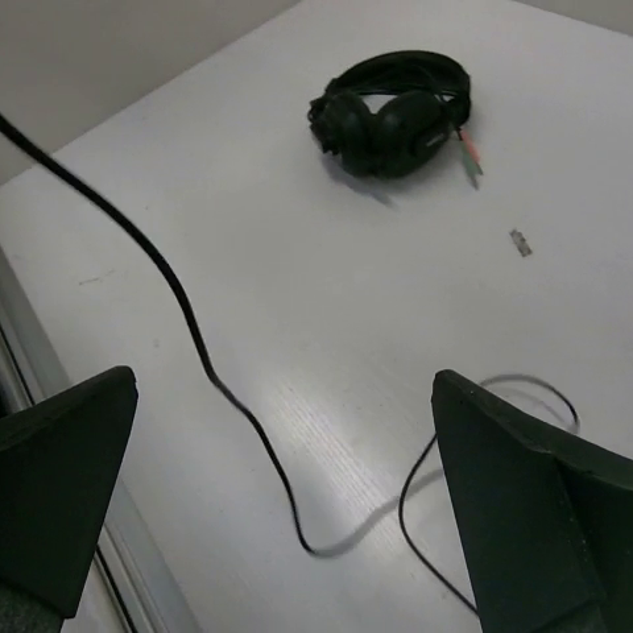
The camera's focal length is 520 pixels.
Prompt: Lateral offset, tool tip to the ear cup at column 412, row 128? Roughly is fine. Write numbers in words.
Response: One hundred five millimetres to the right.

